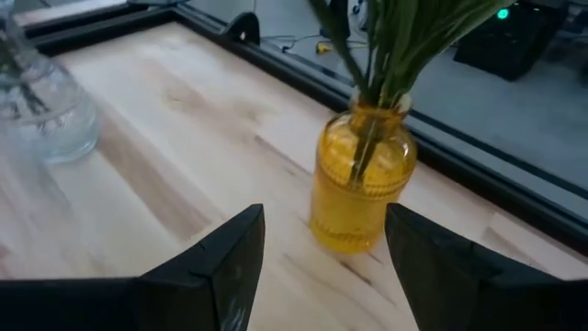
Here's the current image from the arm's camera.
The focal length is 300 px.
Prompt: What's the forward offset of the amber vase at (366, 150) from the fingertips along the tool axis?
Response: Approximately 6.8 cm

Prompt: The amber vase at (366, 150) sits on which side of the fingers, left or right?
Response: Right

